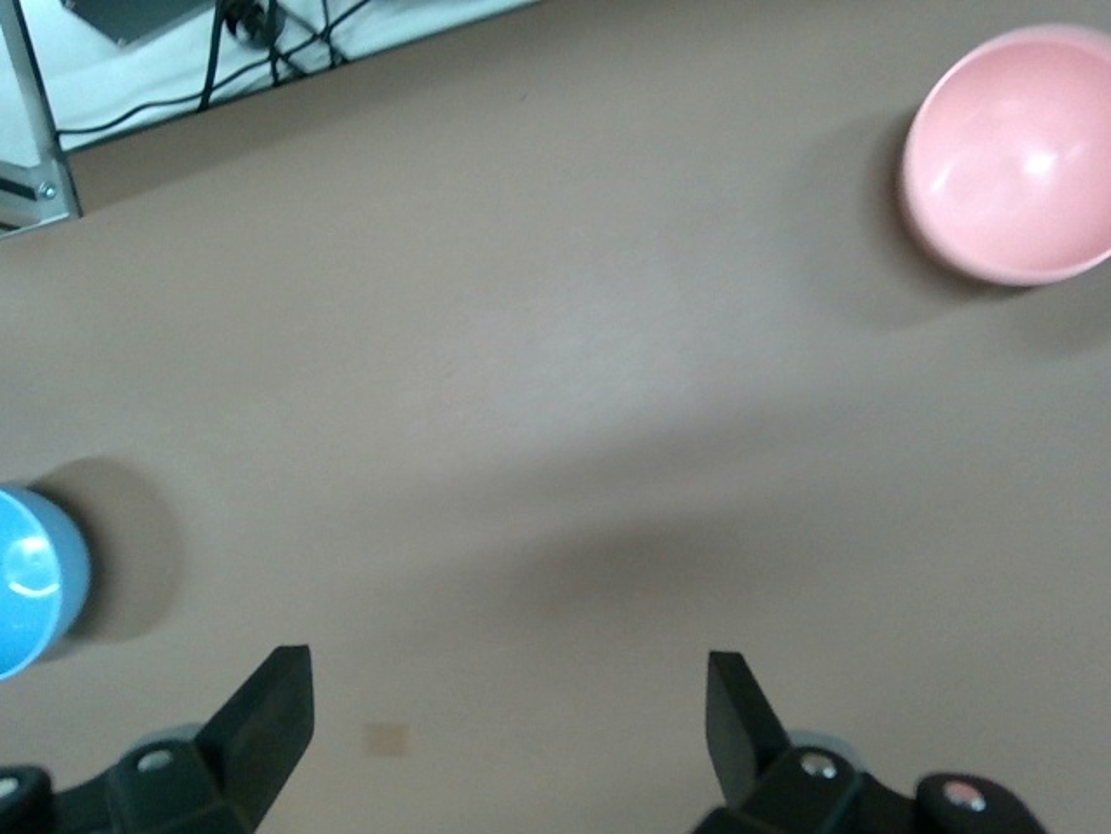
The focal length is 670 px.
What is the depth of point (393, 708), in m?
0.468
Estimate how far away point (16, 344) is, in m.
0.482
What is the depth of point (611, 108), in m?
0.437
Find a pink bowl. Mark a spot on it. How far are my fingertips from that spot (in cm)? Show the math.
Where the fingertips would meet: pixel (515, 664), depth ≈ 16.4 cm
Pink bowl: pixel (1018, 153), depth ≈ 40.1 cm
Forward = object depth − fingertip depth = 40.1 − 16.4 = 23.7 cm
Right of the fingertips ≈ 28.7 cm
Down from the fingertips ≈ -22.0 cm
Total distance = √(forward² + right² + down²) = √(23.7² + 28.7² + (-22.0)²) = 43.2 cm
